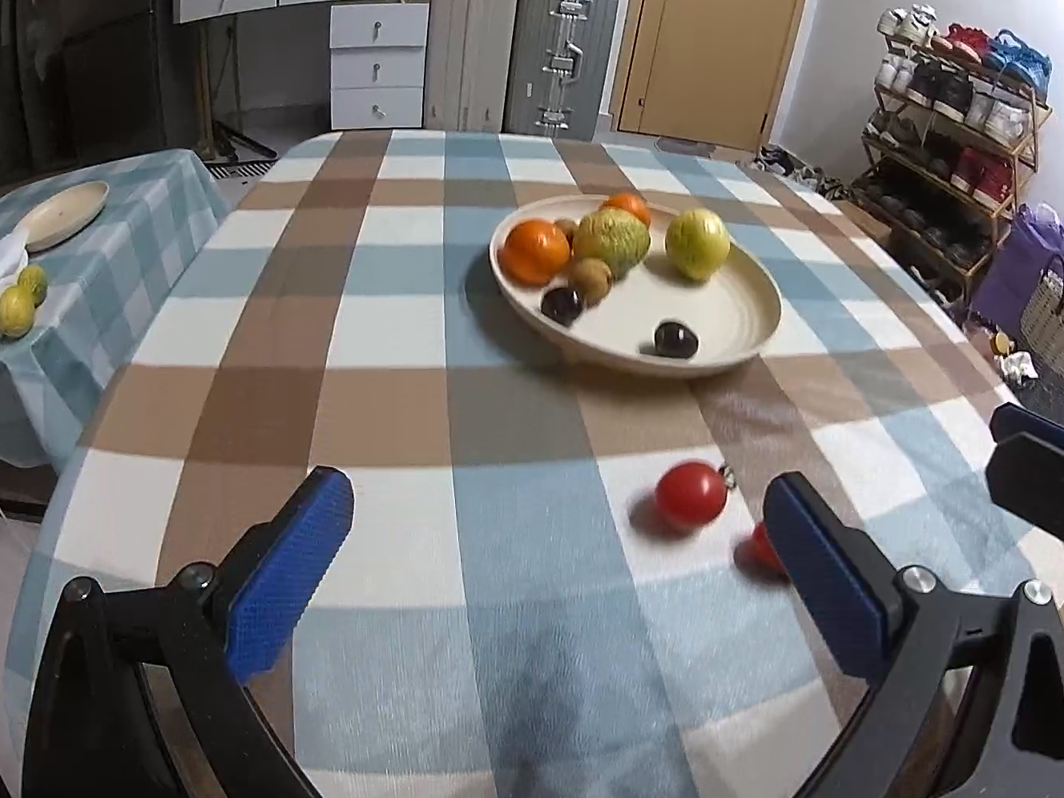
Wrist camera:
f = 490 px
> Determine whether the yellow-green fruit at column 611, row 236 is wider than 3 cm. Answer in JSON.
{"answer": true}
